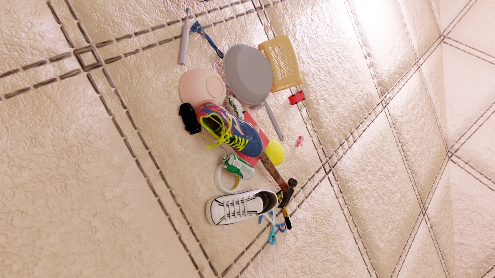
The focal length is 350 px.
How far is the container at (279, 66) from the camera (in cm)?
127.1
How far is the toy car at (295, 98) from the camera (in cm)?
138.5
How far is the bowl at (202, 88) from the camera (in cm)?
104.3
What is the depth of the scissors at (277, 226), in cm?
119.6
